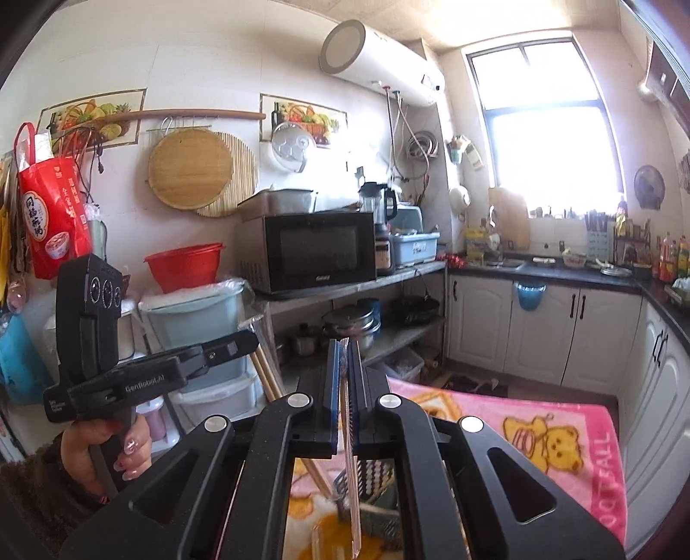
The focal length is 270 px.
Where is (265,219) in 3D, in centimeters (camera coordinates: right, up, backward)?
(-24.9, 20.7, -81.8)

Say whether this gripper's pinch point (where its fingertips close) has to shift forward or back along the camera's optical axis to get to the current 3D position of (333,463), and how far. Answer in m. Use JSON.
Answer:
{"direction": "forward", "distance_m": 0.301}

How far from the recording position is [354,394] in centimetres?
8.5

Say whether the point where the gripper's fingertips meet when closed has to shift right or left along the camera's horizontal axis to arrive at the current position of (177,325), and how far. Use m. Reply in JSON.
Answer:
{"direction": "left", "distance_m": 0.489}

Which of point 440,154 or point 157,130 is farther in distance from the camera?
point 440,154

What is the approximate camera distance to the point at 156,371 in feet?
0.381

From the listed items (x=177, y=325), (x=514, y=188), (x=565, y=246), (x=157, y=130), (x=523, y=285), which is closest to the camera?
(x=177, y=325)

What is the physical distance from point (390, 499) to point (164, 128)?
1.369 m

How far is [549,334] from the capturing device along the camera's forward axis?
1.110 meters

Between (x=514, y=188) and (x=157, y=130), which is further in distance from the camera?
(x=514, y=188)

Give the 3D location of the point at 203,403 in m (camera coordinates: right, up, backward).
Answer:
(-0.466, -0.403, -0.731)

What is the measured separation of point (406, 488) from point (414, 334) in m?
1.424

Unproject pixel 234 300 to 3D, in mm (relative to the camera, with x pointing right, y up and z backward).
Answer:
(-346, -54, -797)

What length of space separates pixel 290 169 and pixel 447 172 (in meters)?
1.154

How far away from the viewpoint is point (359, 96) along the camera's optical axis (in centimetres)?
146.5

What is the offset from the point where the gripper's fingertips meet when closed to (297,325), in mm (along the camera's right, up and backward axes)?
(-229, -173, -1182)

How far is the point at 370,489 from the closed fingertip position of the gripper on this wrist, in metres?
0.324

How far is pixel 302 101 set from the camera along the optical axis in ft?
4.016

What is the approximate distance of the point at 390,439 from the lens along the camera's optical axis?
0.212 feet

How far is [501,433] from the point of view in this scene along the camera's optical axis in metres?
0.429

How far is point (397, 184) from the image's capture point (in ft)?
5.779

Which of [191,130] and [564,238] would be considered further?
[564,238]

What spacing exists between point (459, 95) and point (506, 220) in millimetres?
1172

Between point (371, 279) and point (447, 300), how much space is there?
85.7 cm

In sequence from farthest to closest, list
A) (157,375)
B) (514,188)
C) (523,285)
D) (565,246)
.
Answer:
(514,188)
(565,246)
(523,285)
(157,375)

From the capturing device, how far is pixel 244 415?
85.5 cm

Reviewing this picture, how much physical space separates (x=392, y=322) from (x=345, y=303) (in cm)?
30.9
